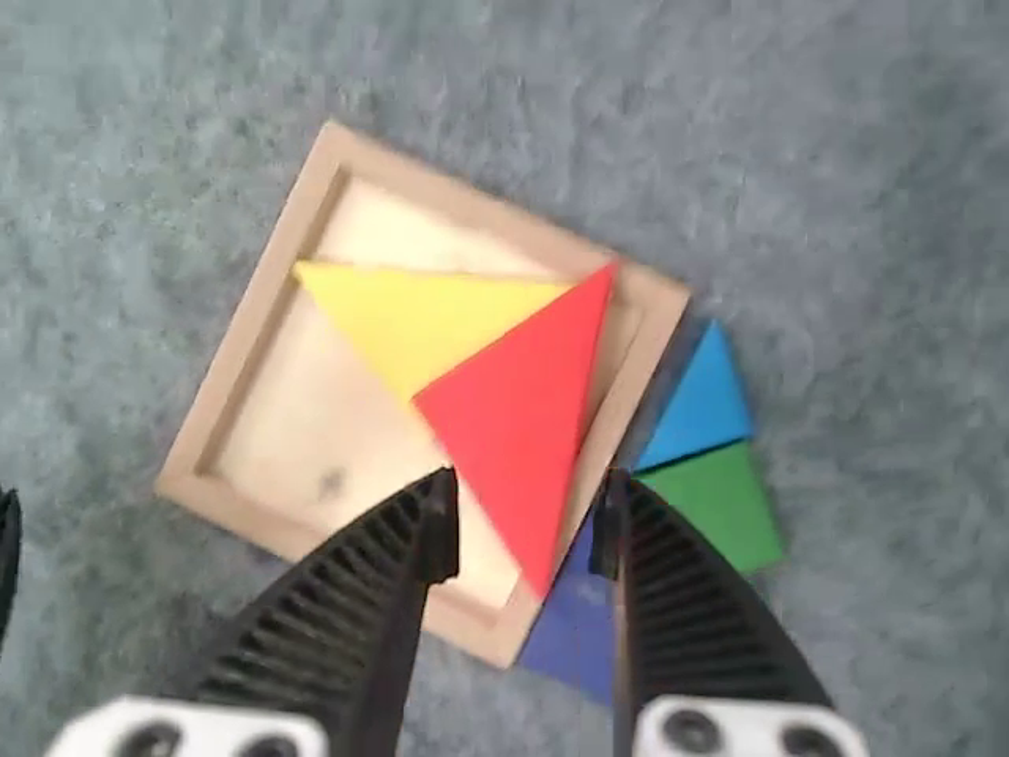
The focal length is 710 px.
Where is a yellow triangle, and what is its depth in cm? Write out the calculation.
Pixel: (415, 324)
Opposite edges: (422, 387), (432, 273)
Size in the image = sqrt((432 - 422)**2 + (387 - 273)**2) = 114 px
True size ~ 3.5 cm
Depth = focal length * true size / size in the image = 710 * 3.5 / 114 = 21.8 cm
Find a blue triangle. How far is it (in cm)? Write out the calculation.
Pixel: (705, 417)
Opposite edges: (674, 394), (751, 434)
Size in the image = sqrt((751 - 674)**2 + (434 - 394)**2) = 87 px
True size ~ 2.5 cm
Depth = focal length * true size / size in the image = 710 * 2.5 / 87 = 20.4 cm
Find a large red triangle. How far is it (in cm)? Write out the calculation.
Pixel: (506, 410)
Opposite edges: (415, 397), (579, 430)
Size in the image = sqrt((579 - 415)**2 + (430 - 397)**2) = 167 px
True size ~ 5.1 cm
Depth = focal length * true size / size in the image = 710 * 5.1 / 167 = 21.7 cm
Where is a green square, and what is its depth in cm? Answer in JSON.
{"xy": [716, 489], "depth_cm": 20.8}
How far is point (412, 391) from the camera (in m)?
0.223
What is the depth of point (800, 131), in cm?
21.9
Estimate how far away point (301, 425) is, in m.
0.228
